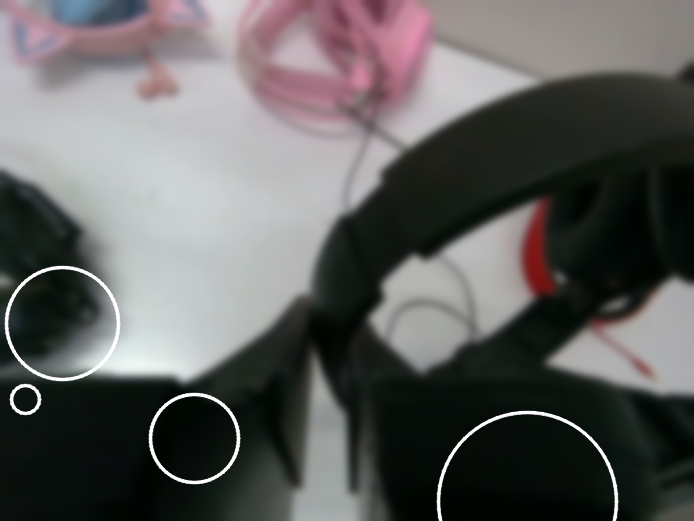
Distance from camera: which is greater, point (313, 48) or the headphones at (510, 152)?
point (313, 48)
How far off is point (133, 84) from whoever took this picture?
The depth is 16.6 inches.
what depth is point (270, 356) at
Depth: 3.6 inches.
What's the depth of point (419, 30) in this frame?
It's about 17.3 inches away.
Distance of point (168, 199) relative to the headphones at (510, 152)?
About 14.7 inches.
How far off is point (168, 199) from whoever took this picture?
I'd estimate 15.6 inches.
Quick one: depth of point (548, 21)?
I'd estimate 21.5 inches.
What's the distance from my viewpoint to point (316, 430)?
Approximately 14.7 inches.
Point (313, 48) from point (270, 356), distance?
That's roughly 20.0 inches.
